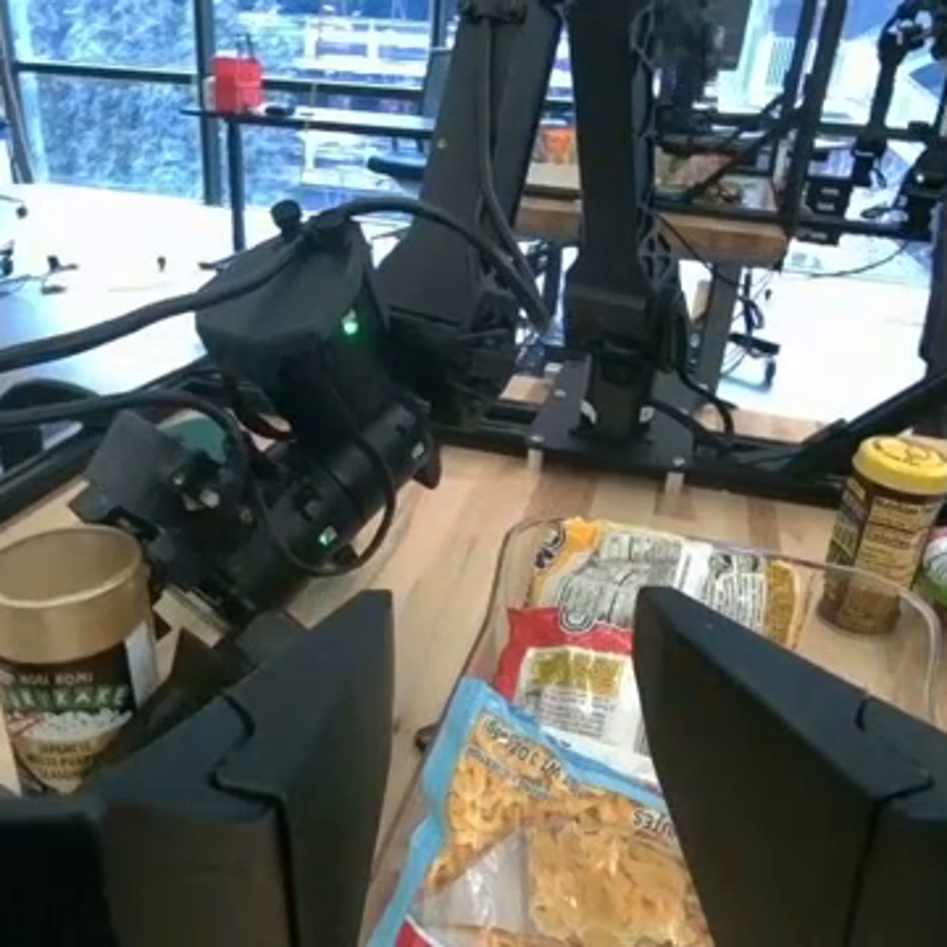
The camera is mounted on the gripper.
vector from the fingertips to the cup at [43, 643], camera axes (x right, y down, z forward), in millimeters?

[-148, 36, 178]

How many millimeters is the yellow-lidded jar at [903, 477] from the camera along each axis? The axes are x right, y down, z forward; give signed x, y, z.

[241, -2, 450]

